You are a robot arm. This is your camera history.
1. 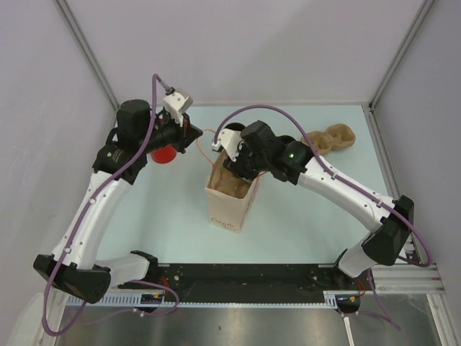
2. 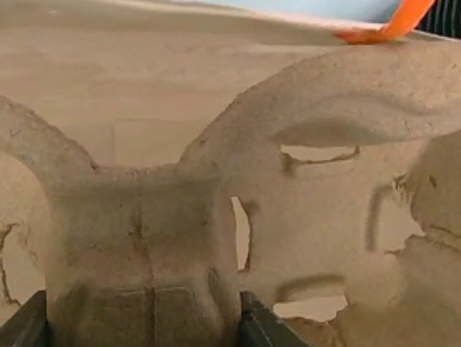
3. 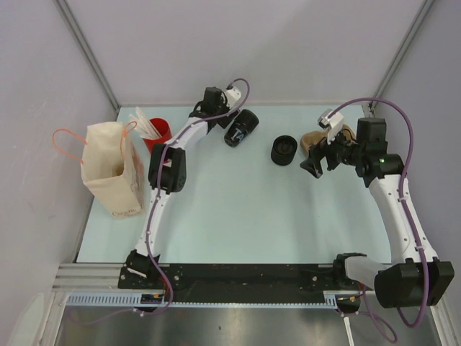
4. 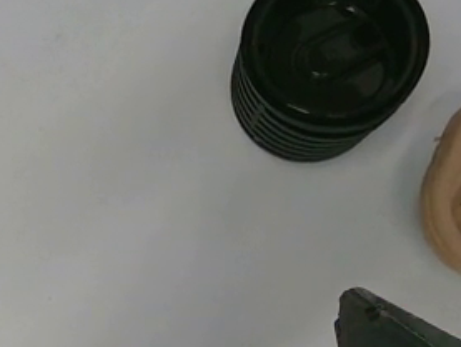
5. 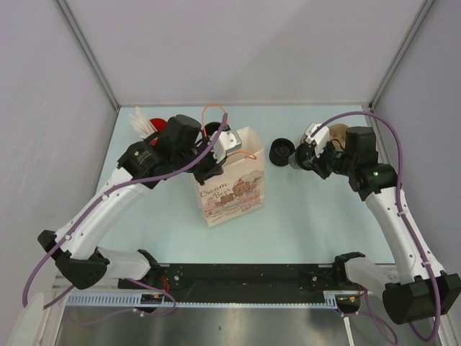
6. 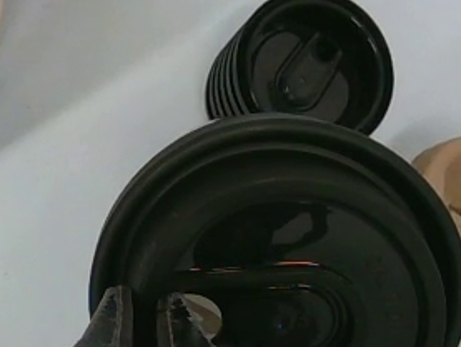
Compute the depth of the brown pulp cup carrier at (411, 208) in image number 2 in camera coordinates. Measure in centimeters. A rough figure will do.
18cm
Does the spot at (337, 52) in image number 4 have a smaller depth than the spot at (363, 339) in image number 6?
No
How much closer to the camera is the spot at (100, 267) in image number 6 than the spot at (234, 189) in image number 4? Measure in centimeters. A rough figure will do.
24cm
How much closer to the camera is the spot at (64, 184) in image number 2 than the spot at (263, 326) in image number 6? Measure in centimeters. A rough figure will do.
3cm
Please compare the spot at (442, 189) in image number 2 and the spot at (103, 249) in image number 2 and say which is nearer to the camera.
The spot at (103, 249) in image number 2
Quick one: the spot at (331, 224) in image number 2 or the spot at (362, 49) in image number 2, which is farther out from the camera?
The spot at (331, 224) in image number 2
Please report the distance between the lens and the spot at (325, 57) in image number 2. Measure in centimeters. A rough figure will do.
13cm
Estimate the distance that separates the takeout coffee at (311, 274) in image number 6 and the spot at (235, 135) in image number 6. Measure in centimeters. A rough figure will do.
4cm
